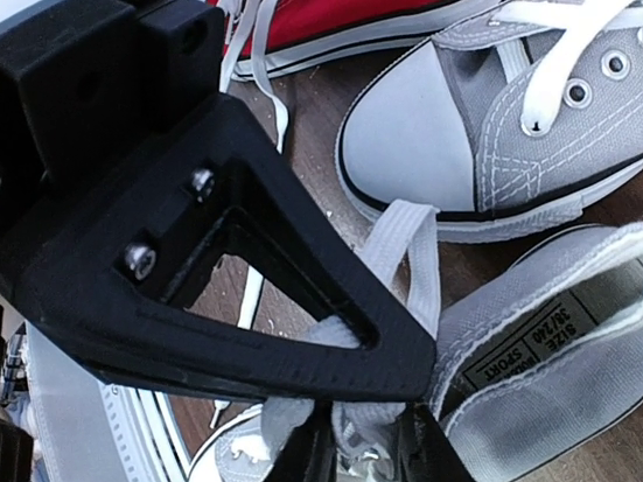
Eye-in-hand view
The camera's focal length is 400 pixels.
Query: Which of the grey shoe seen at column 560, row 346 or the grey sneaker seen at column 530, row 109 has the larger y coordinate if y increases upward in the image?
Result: the grey sneaker
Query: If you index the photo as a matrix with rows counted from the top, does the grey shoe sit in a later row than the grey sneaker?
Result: yes
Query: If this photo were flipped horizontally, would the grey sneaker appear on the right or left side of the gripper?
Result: left
